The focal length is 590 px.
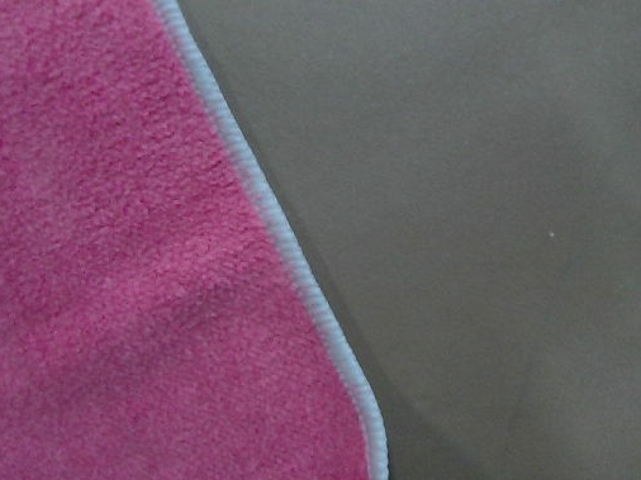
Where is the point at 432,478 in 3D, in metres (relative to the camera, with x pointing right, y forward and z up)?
(0.032, 0.165, -0.067)

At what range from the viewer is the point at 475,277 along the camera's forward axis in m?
0.163

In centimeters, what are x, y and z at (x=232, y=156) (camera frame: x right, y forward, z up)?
(-2.5, 16.7, 2.4)

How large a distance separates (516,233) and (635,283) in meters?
0.035

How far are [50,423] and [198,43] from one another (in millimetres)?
119

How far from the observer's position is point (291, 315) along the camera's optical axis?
0.547ft

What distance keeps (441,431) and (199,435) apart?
6.9 cm

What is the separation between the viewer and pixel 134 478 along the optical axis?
0.172m

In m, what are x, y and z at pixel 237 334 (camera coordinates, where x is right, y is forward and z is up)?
(-0.024, 0.168, -0.027)

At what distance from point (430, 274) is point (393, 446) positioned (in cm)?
5.0

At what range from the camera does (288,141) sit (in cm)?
16.7

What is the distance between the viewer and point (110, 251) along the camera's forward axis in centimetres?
17.1

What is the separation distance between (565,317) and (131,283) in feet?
0.403

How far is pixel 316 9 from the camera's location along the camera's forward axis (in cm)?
16.5

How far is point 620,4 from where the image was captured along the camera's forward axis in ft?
0.513

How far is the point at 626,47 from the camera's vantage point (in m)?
0.157

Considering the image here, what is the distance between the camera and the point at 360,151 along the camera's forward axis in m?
0.165

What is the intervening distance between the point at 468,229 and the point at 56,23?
0.434 ft
